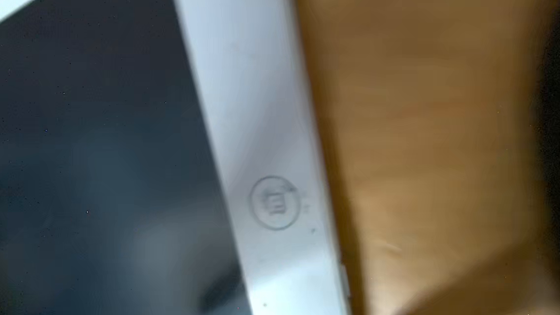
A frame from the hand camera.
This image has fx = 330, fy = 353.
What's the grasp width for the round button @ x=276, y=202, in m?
0.014 metres.

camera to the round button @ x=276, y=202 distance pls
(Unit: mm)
89 millimetres.

